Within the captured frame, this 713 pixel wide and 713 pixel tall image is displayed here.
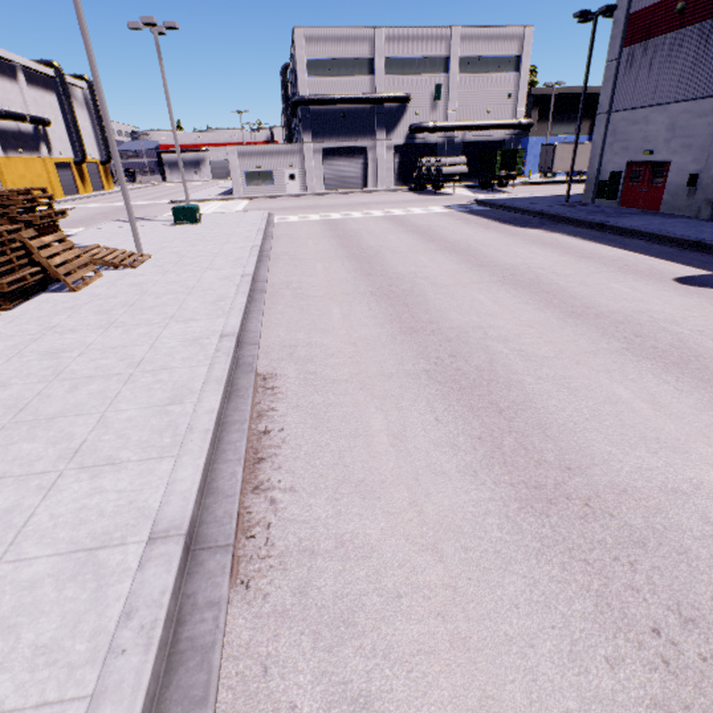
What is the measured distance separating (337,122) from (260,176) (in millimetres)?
10043

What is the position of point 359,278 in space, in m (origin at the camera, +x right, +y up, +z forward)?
(0.10, 2.39, 13.05)

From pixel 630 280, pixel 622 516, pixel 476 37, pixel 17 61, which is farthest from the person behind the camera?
pixel 17 61

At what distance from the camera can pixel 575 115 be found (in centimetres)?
5885

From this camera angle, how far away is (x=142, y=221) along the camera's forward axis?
2725cm

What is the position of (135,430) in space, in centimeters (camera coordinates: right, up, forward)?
(-286, -95, 550)

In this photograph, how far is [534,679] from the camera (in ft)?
9.66

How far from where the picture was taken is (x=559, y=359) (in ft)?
24.4

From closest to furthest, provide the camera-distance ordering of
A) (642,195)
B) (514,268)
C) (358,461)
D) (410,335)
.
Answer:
(358,461) → (410,335) → (514,268) → (642,195)

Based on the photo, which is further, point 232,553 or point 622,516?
point 622,516

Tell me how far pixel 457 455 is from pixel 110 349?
668 centimetres

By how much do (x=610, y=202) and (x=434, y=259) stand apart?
16.6m

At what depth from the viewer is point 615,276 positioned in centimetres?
1214

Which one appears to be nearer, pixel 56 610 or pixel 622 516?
pixel 56 610

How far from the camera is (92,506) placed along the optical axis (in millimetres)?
4265

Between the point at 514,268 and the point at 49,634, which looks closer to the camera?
the point at 49,634

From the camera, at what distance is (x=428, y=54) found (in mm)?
44092

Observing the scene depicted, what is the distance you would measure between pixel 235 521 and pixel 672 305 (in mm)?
10469

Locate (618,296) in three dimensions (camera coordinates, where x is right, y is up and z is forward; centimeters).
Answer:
(648, 149, 1050)

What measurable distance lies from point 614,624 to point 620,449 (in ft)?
8.00

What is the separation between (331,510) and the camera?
4.44 meters

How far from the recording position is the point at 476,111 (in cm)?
4705

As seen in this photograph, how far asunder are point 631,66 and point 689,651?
2882 cm
